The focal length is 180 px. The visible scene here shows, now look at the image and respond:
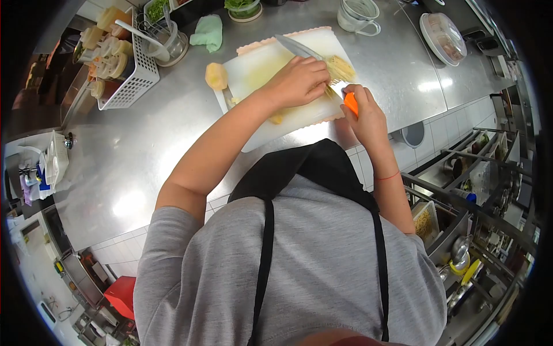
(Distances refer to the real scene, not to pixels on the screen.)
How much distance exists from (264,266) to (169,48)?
1.556 feet

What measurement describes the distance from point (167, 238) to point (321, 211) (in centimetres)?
17.2

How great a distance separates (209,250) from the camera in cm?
13.9

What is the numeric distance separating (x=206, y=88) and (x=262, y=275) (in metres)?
0.392

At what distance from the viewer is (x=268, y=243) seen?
0.493 ft

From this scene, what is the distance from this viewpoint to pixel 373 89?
34.6cm

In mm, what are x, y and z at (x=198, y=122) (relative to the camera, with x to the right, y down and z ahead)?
(-178, -121, 368)

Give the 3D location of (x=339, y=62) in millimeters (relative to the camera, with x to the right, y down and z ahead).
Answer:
(139, -248, 312)

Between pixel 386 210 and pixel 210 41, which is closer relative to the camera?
pixel 386 210

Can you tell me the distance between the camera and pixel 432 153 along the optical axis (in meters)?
1.209

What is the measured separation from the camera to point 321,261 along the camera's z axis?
0.460 ft

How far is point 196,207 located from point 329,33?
0.464m

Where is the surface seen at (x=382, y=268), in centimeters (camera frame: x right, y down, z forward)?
(10.1, 8.8, 12.8)

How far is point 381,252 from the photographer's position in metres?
0.140

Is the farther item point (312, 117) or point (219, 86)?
point (312, 117)

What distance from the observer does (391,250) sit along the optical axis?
0.142 meters

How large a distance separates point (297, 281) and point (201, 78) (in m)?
0.433

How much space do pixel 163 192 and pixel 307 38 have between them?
0.426m

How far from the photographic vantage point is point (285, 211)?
0.182 m

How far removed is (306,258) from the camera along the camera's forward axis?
0.143 meters
